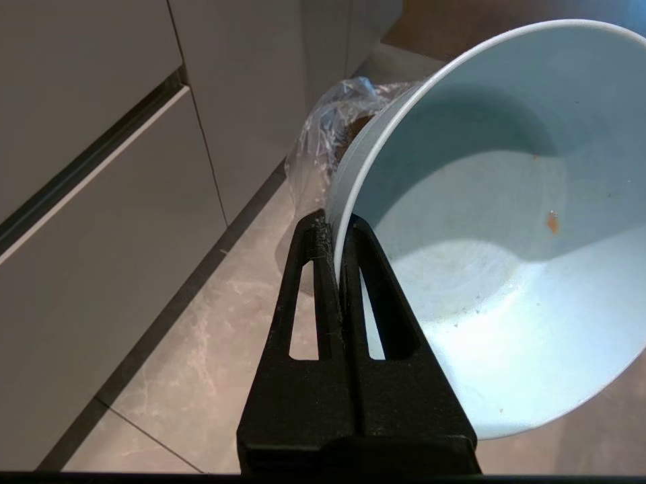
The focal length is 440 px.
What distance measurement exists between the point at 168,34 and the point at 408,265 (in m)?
0.417

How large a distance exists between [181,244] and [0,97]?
36.8 cm

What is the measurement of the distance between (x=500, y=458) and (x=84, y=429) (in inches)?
26.66

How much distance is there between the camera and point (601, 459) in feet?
2.352

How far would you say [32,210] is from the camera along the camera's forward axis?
1.363ft

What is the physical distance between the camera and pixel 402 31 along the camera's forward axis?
4.349ft

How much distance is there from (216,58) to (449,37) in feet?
3.170

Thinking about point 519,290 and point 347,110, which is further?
point 347,110

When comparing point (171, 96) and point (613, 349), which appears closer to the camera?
point (613, 349)

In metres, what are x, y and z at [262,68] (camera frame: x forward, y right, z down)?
(0.687, -0.098, -0.271)

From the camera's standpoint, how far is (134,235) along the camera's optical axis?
0.563m

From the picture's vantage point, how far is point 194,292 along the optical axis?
840mm

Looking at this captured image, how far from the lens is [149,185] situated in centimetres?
54.9

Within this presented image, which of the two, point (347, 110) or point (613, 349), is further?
point (347, 110)

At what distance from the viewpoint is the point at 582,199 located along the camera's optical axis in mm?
197

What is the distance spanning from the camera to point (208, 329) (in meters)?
0.804

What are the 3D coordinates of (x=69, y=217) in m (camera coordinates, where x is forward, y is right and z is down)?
(0.448, -0.270, -0.026)

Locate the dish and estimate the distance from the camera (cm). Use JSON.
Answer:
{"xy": [536, 222], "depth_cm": 21.0}
